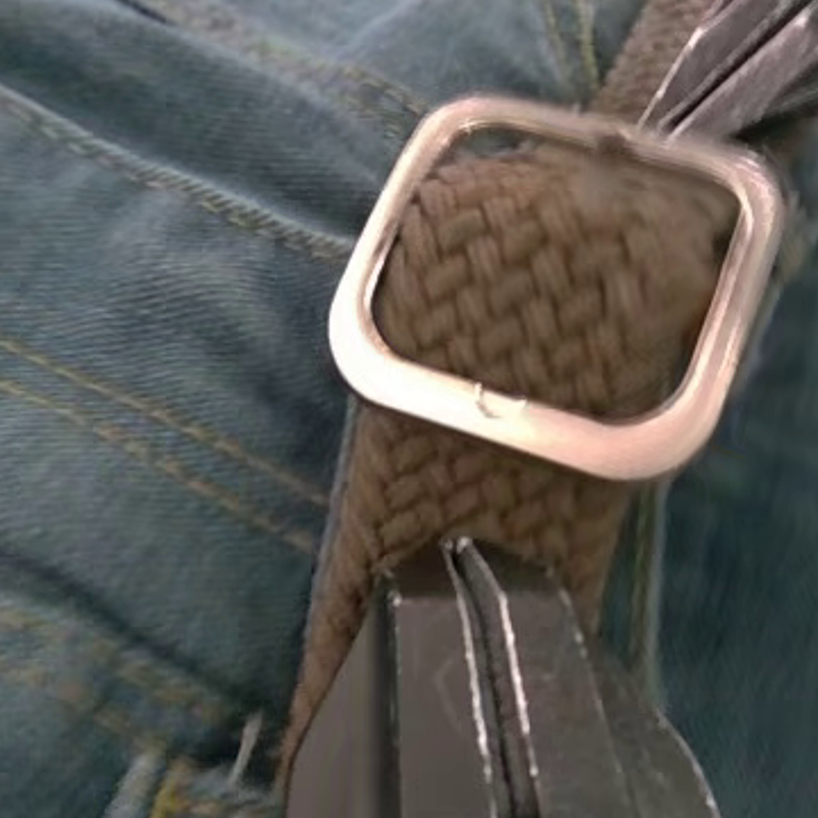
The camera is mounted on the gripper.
**Where in 3D space is the silver buckle, relative to the camera? Use the camera axes x right, y down, z forward and give the answer in cm.**
(2.7, -0.6, 9.1)

